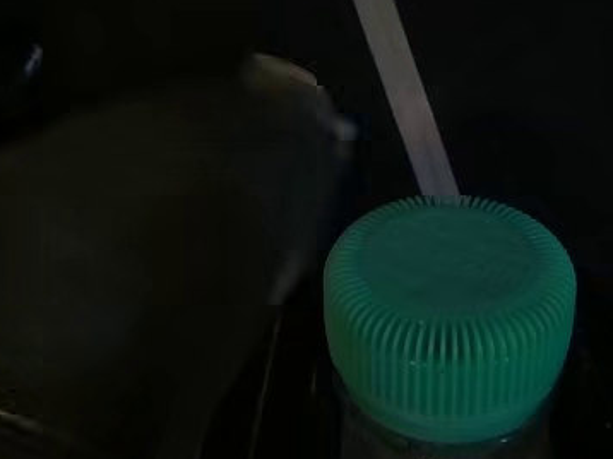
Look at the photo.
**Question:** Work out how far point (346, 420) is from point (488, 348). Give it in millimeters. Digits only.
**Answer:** 19

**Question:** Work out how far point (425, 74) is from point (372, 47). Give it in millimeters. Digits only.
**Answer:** 51

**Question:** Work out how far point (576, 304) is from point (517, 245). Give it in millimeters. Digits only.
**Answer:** 9

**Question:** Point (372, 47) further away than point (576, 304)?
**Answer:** Yes.

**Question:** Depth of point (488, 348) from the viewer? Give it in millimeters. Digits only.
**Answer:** 67

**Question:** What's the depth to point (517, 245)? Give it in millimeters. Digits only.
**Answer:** 82

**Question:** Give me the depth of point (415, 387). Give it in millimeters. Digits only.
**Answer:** 70

